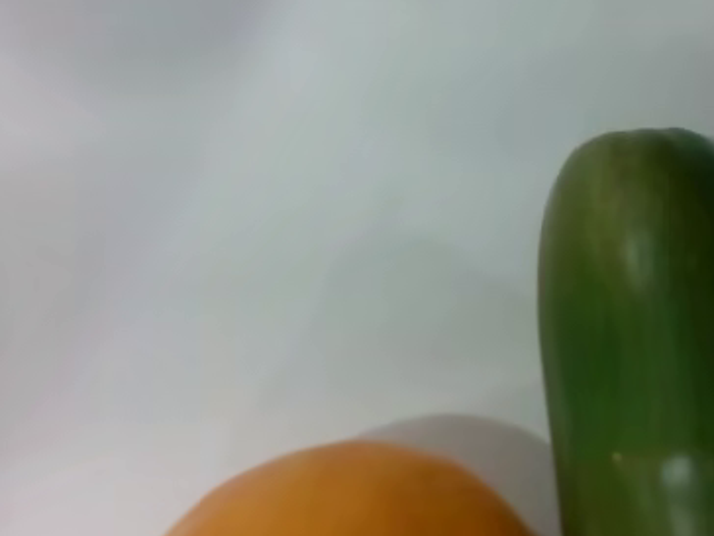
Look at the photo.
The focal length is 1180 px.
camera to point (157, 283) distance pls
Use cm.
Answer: That's 24.6 centimeters.
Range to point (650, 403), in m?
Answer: Somewhere near 0.173 meters.
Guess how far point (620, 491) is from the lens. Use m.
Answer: About 0.176 meters.
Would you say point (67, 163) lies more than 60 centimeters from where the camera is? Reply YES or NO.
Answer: NO.
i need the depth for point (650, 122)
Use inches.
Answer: Estimated at 8.9 inches.
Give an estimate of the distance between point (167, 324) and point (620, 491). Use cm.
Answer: Roughly 10.6 centimeters in a straight line.
